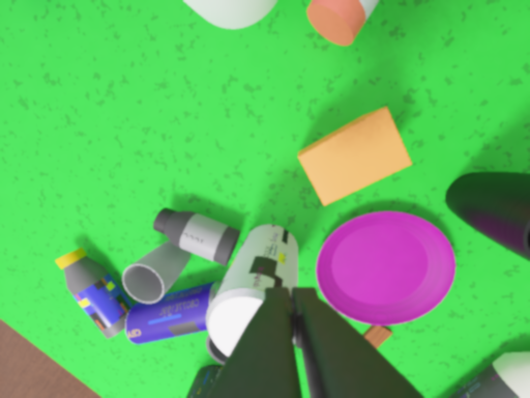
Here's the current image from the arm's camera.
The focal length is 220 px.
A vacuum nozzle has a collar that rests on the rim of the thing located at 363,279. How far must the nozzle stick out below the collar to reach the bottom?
~12 mm
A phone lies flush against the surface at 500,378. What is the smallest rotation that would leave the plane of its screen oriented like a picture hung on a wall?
~3 degrees
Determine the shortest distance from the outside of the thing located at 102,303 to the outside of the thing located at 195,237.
~121 mm
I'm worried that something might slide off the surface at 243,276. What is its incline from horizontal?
~90 degrees
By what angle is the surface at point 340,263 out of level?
~0 degrees
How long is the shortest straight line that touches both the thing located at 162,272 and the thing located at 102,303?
~81 mm
